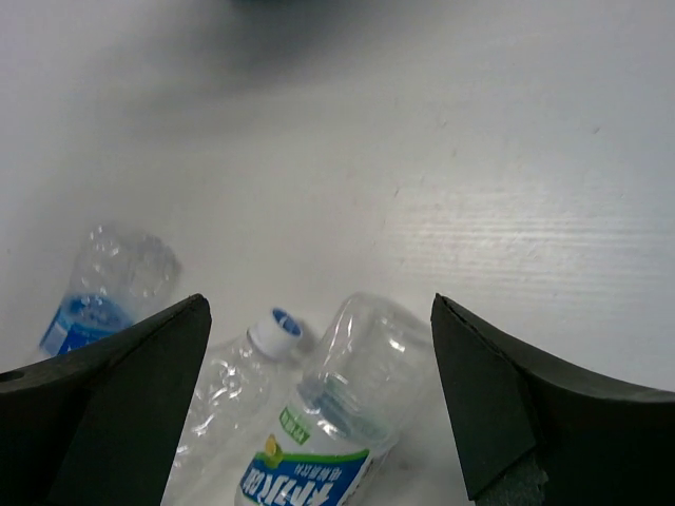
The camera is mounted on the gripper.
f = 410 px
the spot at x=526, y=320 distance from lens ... 24cm
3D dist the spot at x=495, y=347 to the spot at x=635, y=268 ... 18cm
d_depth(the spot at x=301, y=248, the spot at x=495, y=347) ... 22cm
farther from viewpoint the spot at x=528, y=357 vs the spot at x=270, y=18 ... the spot at x=270, y=18
